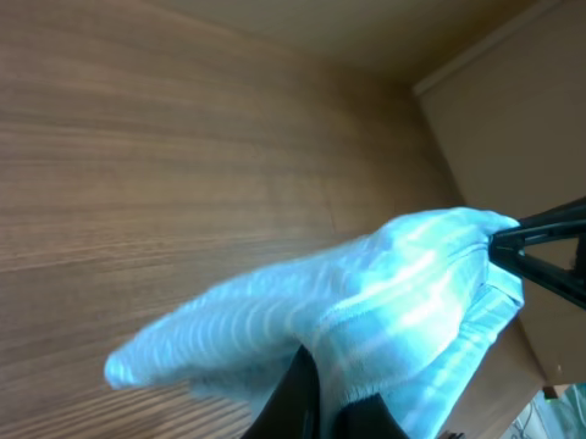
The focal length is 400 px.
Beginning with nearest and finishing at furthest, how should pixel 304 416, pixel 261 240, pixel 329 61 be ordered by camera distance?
pixel 304 416, pixel 261 240, pixel 329 61

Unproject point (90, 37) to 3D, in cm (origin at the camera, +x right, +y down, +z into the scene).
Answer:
(-24.6, -22.4, 50.8)

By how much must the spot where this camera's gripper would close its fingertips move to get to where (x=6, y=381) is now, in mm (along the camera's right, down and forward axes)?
(-230, 92, 233)

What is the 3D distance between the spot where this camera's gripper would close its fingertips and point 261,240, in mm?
434

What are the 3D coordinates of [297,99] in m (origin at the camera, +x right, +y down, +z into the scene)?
(0.009, -0.212, 0.700)

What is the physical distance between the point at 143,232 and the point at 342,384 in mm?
408

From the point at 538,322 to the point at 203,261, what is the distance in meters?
0.744

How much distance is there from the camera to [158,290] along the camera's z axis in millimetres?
423

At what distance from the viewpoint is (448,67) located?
3.030 ft

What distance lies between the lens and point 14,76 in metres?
0.434

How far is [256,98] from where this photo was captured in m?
0.638

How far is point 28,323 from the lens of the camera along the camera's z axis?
35.1 centimetres

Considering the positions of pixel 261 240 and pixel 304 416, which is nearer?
pixel 304 416

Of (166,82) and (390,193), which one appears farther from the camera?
(390,193)

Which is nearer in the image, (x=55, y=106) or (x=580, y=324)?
(x=55, y=106)

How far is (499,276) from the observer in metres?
0.205

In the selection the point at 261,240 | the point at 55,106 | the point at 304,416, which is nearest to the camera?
the point at 304,416

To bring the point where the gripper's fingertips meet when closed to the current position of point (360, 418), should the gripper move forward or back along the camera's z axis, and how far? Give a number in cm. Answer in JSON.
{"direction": "back", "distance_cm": 3.6}

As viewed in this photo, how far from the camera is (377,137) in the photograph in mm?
806

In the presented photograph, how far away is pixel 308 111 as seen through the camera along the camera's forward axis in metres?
0.706

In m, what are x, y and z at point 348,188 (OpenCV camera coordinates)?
(0.097, -0.054, 0.678)

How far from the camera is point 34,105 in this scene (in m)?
0.433

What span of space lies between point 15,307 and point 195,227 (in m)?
0.186

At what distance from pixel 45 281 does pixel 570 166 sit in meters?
0.882

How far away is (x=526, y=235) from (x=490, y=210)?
0.759 m

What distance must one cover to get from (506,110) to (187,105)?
2.235 feet

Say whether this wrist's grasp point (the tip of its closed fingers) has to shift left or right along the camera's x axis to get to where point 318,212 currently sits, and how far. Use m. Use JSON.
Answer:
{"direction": "right", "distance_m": 0.032}
